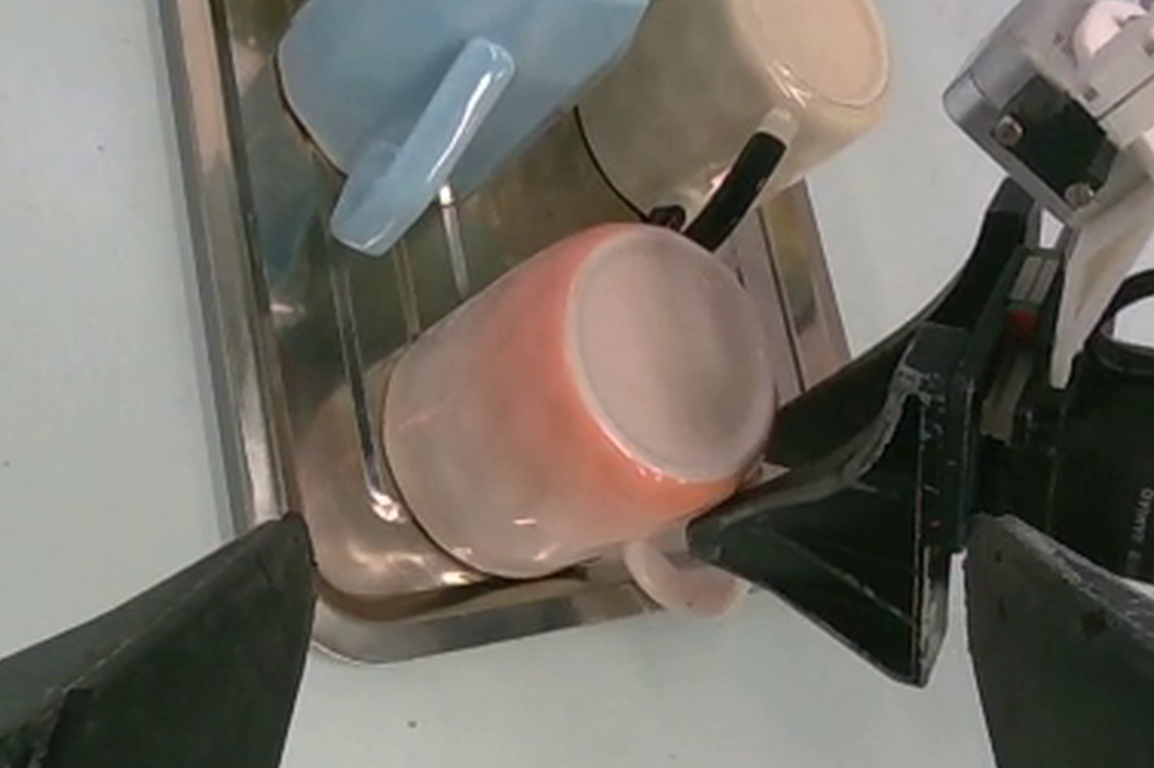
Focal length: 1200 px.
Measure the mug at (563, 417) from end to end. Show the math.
Physical size ≈ 11.6 cm
Edge pixels: (411, 515), (749, 300)
Apparent size = sqrt((749 - 411)^2 + (515 - 300)^2) = 401 px
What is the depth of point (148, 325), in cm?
32.8
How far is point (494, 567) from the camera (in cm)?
35.4
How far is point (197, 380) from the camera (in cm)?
33.2
